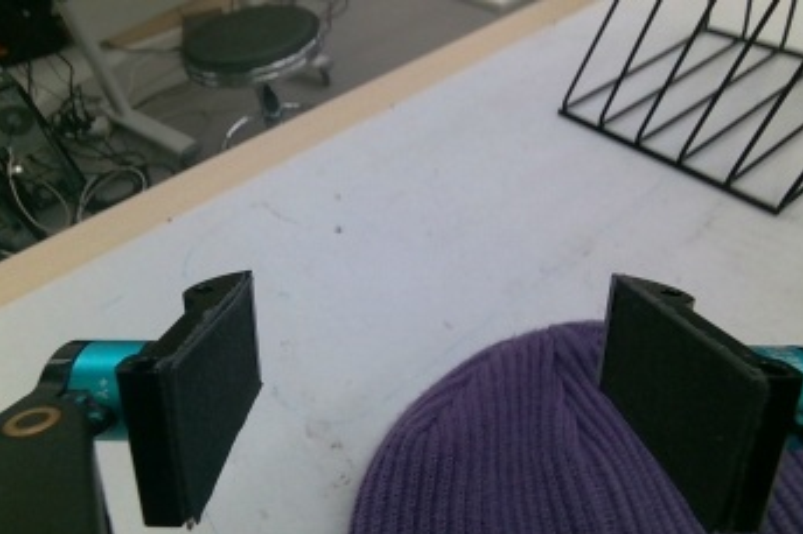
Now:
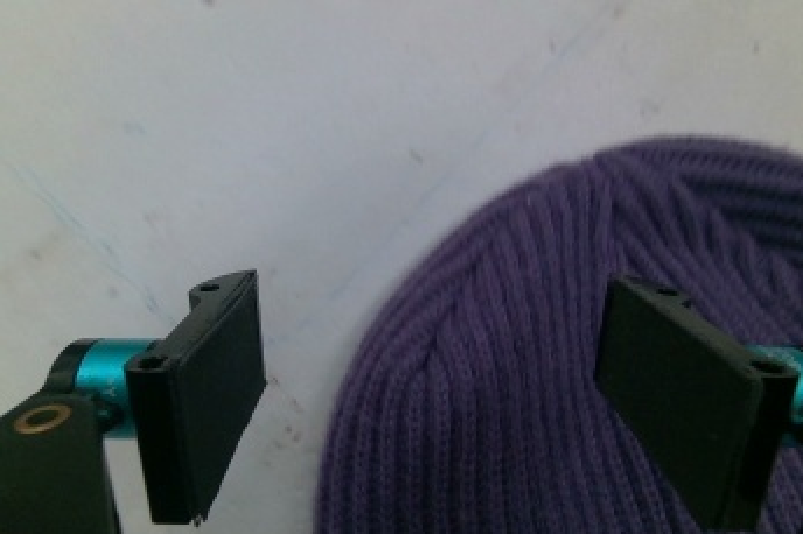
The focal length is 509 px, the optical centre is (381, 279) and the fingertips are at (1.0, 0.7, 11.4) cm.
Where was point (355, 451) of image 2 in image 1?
[380, 475]
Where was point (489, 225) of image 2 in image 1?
[479, 360]
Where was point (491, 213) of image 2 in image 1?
[482, 354]
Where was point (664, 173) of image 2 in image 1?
[588, 339]
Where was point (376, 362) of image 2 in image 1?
[401, 427]
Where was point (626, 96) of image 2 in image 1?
[587, 301]
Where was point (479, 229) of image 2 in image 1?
[473, 362]
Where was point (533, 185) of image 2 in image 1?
[509, 340]
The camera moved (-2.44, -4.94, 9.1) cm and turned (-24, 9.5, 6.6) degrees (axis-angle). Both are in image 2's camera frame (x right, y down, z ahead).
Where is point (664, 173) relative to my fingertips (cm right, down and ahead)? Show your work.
Same point in image 1: (588, 339)
Lens distortion: small
Without the rotation = (588, 339) rotated by (24, -9.5, -6.6) degrees = (495, 103)
Shift in x = 495 - 664 = -169 px
Pixels from centre = 495 - 381 = 114 px
Depth = (focal length * move right - pixels from centre * move ahead) / shift = (509 * (-2.44) - 114 * 9.1) / (-169) = (-1241.96 - 1037.4) / (-169) = -2279.36 / (-169) = 13.5 cm
Right of the camera = (x - centre x) * depth / focal length = (664 - 381) * 13.5 / 509 = 7.5 cm
Down from the camera = (y - centre y) * depth / focal length = (173 - 279) * 13.5 / 509 = -2.8 cm
Offset = (right, down, depth) - fingertips = (7.5, -2.8, 13.5) - (1.0, 0.7, 11.4) = (6.5, -3.5, 2.1) cm
Would the fingertips close on that exact spot? no
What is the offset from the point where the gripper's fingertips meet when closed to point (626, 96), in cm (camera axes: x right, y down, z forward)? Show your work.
Same point in image 1: (587, 301)
Lens distortion: small
Without the rotation = (587, 301) rotated by (24, -9.5, -6.6) degrees = (494, 62)
Shift in x = 494 - 626 = -132 px
Pixels from centre = 494 - 381 = 113 px
Depth = (focal length * move right - pixels from centre * move ahead) / shift = (509 * (-2.44) - 113 * 9.1) / (-132) = (-1241.96 - 1028.3) / (-132) = -2270.26 / (-132) = 17.2 cm
Right of the camera = (x - centre x) * depth / focal length = (626 - 381) * 17.2 / 509 = 8.3 cm
Down from the camera = (y - centre y) * depth / focal length = (96 - 279) * 17.2 / 509 = -6.2 cm
Offset = (right, down, depth) - fingertips = (8.3, -6.2, 17.2) - (1.0, 0.7, 11.4) = (7.3, -6.9, 5.8) cm
Would the fingertips close on that exact spot? no
